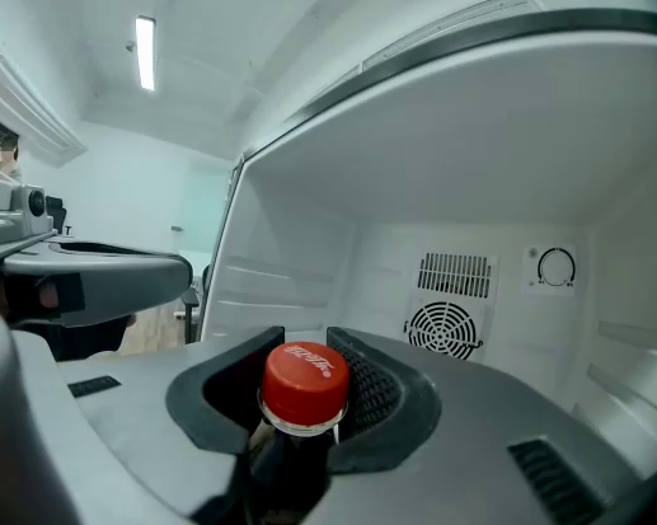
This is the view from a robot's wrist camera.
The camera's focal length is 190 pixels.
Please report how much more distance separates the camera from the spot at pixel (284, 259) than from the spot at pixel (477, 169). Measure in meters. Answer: 0.13 meters
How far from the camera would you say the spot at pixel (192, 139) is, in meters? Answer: 2.57 meters
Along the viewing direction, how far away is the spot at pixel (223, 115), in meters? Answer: 2.61 meters
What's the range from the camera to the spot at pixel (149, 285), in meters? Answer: 0.08 meters
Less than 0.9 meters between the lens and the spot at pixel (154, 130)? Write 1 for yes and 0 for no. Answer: 0
